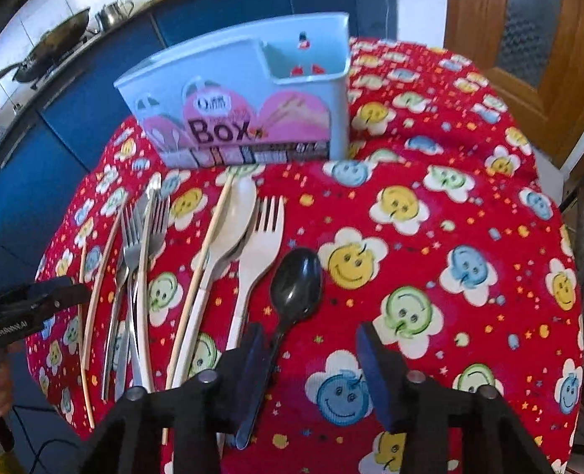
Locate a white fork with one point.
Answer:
(262, 241)

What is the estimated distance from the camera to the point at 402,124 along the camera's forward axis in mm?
204

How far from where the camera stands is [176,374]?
126mm

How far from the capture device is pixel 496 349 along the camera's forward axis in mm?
98

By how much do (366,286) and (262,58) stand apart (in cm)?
15.0

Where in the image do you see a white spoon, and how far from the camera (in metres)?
(236, 220), 0.163 metres

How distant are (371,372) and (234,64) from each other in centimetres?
18.1

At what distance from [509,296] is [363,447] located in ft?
0.40

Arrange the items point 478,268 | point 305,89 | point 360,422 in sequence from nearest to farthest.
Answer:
point 360,422 < point 478,268 < point 305,89

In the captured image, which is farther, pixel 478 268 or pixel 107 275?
pixel 107 275

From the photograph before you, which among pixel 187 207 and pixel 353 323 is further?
pixel 187 207

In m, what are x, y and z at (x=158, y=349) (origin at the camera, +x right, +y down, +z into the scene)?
(-0.089, 0.071, 0.141)

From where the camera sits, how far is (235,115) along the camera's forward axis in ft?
0.55

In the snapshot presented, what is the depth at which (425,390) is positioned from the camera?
59mm

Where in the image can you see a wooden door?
[516, 36]

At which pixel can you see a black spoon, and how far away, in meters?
(298, 282), 0.132 meters

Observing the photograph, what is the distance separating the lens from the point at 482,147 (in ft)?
0.60

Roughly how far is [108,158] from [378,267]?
0.39 meters

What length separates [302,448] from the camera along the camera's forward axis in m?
0.10

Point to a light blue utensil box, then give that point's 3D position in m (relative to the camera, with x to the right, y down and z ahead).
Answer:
[245, 86], at (-0.032, -0.101, 0.148)

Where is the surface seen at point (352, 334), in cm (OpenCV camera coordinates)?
(3.1, 5.0, 12.3)

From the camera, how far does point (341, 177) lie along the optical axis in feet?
0.58
